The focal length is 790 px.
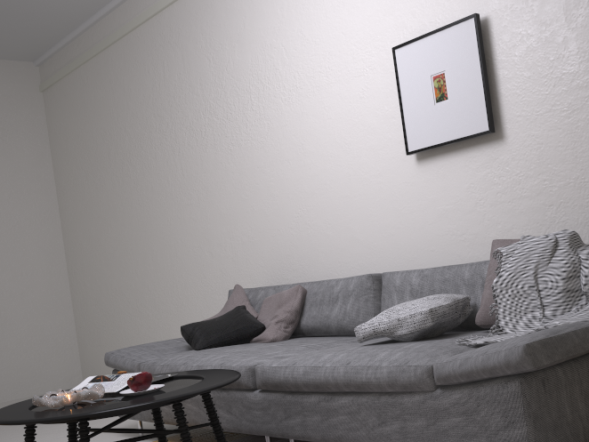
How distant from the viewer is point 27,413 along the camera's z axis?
9.47 ft

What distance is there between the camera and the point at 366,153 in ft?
14.8

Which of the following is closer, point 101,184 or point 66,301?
point 101,184

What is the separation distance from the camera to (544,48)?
3.54 m

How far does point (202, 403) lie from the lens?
388cm

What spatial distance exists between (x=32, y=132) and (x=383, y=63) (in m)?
4.73

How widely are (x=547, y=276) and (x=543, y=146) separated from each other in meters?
0.82

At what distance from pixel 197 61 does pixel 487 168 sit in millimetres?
2738

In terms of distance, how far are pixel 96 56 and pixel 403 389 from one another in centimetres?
525

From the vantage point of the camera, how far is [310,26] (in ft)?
15.8

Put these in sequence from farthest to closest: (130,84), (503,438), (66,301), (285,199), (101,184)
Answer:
1. (66,301)
2. (101,184)
3. (130,84)
4. (285,199)
5. (503,438)

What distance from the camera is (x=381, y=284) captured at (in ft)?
13.3

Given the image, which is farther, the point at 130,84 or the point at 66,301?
the point at 66,301

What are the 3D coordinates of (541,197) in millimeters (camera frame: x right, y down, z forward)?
(1149, -110, 3596)

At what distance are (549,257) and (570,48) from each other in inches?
40.1

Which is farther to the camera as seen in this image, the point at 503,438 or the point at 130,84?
the point at 130,84

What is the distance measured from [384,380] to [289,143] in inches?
99.3

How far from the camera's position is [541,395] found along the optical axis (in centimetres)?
240

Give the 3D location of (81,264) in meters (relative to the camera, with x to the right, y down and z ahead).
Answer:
(-2.02, 0.42, 7.75)

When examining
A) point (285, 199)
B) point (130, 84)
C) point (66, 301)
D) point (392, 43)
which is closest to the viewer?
point (392, 43)

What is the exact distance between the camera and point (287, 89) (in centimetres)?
505

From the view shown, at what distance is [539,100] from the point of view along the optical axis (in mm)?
3576

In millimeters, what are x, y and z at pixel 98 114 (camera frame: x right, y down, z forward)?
(-1709, -929, 7195)
